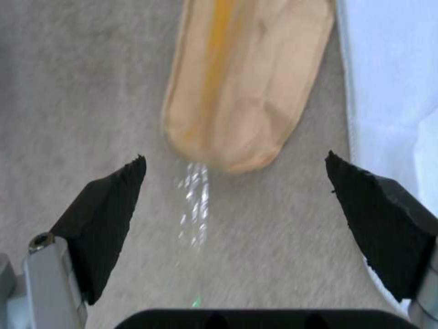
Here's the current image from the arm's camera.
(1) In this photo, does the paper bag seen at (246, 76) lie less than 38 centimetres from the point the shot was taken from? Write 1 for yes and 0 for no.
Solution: 1
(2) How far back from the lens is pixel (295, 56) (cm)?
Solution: About 17.8 centimetres.
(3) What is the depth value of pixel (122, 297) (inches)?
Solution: I'd estimate 11.4 inches.
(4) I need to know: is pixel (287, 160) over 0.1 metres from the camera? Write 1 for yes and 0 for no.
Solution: 1
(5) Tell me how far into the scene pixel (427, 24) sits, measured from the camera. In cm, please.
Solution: It's 17.9 centimetres away.
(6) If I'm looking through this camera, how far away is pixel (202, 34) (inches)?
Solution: Roughly 6.7 inches.
